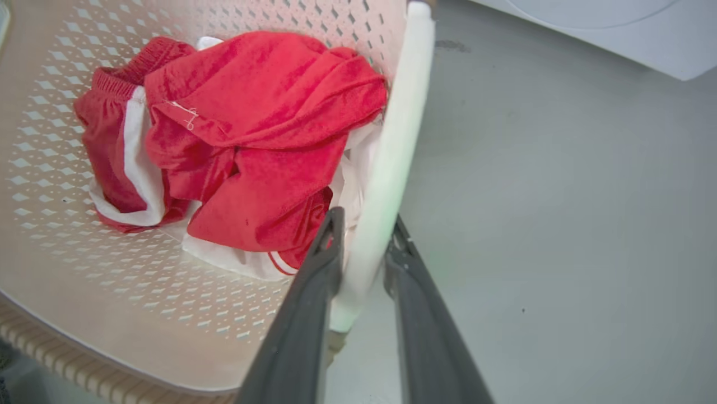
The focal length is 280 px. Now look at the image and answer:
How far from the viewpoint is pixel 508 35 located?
0.275m

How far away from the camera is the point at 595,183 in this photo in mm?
252

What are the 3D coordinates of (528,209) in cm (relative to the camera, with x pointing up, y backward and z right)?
(-0.8, -25.4, 16.1)

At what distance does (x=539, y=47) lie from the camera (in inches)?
10.53

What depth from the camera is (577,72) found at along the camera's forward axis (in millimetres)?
258

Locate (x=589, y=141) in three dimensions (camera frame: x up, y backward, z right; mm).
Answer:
(56, -252, 220)

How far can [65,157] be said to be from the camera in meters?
0.224

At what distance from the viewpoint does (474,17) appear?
28.1 cm

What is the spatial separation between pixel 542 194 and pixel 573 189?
3.1cm

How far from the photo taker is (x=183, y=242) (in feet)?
0.810

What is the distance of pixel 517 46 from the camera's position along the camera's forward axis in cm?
27.2

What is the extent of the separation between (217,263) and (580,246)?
0.330m

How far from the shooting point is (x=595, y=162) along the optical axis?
0.827ft

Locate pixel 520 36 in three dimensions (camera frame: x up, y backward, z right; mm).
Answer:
(166, -272, 167)
